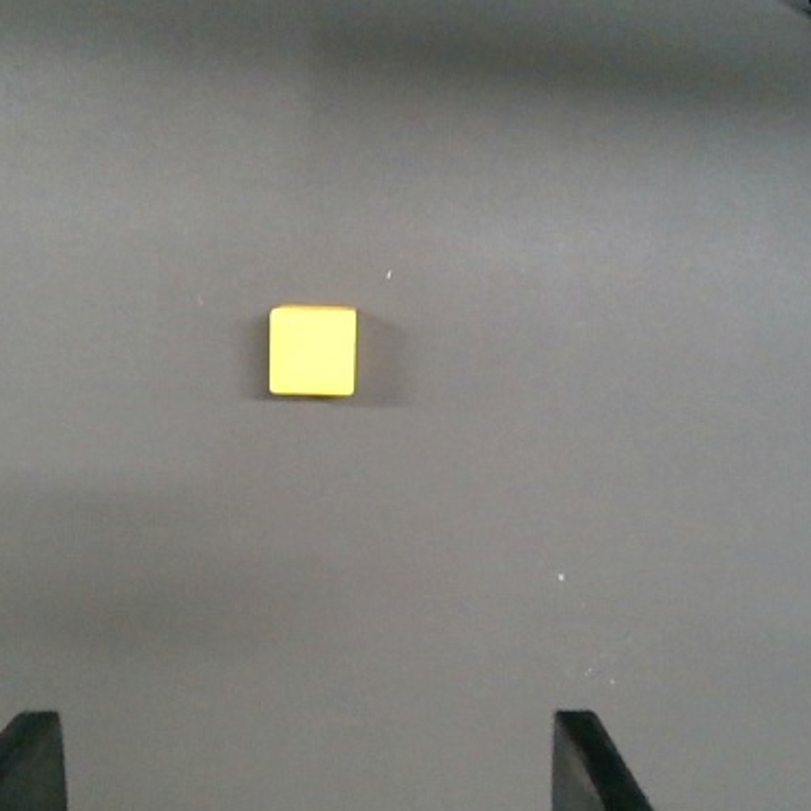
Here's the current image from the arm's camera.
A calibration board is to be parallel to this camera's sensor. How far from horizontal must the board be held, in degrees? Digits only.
8
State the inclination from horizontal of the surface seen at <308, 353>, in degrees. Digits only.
4
